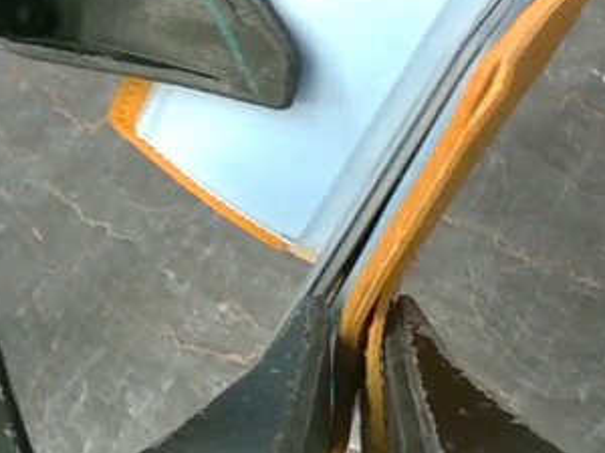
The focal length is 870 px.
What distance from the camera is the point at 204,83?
200 mm

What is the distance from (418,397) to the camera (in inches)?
3.83

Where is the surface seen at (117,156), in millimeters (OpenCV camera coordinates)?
(-102, -40, 495)

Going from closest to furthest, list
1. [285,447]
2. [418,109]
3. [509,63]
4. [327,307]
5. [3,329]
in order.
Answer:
[285,447]
[509,63]
[327,307]
[418,109]
[3,329]

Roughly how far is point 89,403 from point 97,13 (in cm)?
23.0

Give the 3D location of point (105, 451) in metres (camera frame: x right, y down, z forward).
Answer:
(-0.082, 0.095, 0.376)

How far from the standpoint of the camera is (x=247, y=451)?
0.083 m

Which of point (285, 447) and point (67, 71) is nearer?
point (285, 447)

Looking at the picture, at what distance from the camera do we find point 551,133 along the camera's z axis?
1.096 feet

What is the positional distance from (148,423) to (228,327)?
0.170 ft

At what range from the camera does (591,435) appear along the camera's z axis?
26.2cm

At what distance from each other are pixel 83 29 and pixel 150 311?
8.34 inches

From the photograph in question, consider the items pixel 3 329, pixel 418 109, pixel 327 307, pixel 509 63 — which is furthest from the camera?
pixel 3 329

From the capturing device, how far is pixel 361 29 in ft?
0.601

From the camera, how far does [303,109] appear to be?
196mm

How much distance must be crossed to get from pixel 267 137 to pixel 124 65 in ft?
0.123

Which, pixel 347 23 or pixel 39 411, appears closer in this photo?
pixel 347 23

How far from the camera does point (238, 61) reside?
0.636 ft

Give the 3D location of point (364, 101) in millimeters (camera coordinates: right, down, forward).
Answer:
(14, -27, 188)

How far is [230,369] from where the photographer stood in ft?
1.184

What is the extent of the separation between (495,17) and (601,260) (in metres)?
0.154

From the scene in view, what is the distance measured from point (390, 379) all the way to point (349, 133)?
9.0 cm

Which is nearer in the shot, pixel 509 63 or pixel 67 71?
pixel 509 63
